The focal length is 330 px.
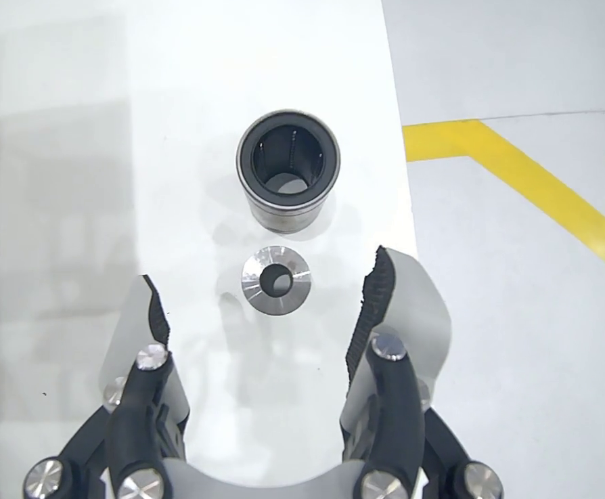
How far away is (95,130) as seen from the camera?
0.231 m

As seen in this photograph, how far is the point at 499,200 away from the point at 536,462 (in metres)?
0.662

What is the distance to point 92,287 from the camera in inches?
8.55

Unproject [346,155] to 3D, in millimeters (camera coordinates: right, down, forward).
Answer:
(30, -66, 234)

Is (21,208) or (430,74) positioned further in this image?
(430,74)

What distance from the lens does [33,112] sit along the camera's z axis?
23.0cm

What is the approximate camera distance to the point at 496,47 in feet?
3.010

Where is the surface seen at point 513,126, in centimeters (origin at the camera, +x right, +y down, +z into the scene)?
(55.5, -32.4, 88.1)

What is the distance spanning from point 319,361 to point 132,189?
0.593 feet

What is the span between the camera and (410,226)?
23.0 cm

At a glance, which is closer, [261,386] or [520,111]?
[261,386]

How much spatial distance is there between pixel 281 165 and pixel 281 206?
0.220ft

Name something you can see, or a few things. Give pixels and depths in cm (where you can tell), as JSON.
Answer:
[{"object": "small silver cone-shaped ring", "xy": [275, 279]}, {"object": "black bore", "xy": [289, 170], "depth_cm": 22.7}]

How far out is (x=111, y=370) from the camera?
0.257 ft

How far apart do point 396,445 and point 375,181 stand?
193 mm

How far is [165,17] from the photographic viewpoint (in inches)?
9.55

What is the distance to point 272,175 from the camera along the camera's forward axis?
22.8cm

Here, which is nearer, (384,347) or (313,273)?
(384,347)
